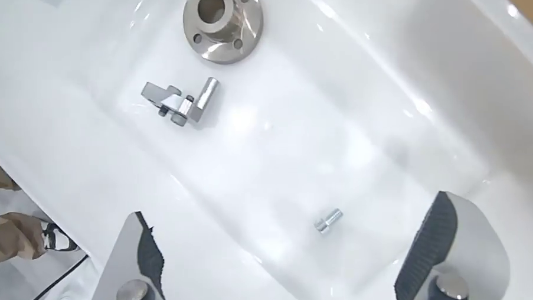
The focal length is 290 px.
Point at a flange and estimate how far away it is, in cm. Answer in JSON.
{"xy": [224, 19], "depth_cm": 18.7}
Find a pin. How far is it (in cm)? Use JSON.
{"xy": [327, 220], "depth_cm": 21.8}
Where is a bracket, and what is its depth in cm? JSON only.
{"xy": [180, 99], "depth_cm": 20.0}
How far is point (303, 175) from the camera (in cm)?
21.7
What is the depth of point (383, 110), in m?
0.199
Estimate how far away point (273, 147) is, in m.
0.216
